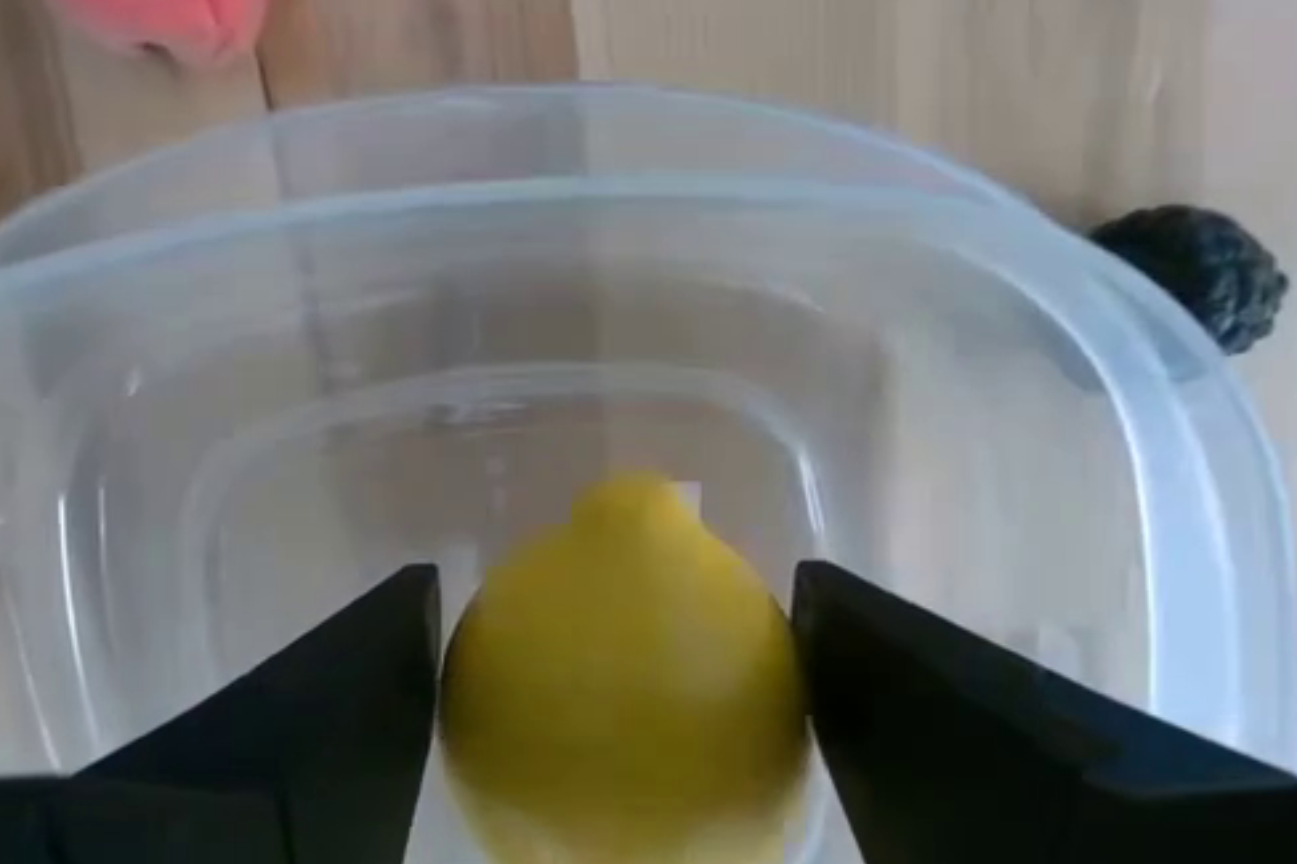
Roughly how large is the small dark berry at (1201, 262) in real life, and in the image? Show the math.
Real size: about 2.3 cm
Edge pixels: (1141, 211), (1275, 324)
Apparent size = sqrt((1275 - 1141)^2 + (324 - 211)^2) = 175 px
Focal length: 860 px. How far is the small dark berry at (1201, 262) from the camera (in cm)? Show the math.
Distance from the camera = focal length * real size / apparent size = 860 * 2.3 / 175 = 11.3 cm
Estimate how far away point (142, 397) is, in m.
0.131
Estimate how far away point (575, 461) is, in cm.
13.4
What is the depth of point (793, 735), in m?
0.090
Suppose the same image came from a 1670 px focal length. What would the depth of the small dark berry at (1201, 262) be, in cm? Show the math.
Distance from the camera = focal length * real size / apparent size = 1670 * 2.3 / 175 = 21.9 cm
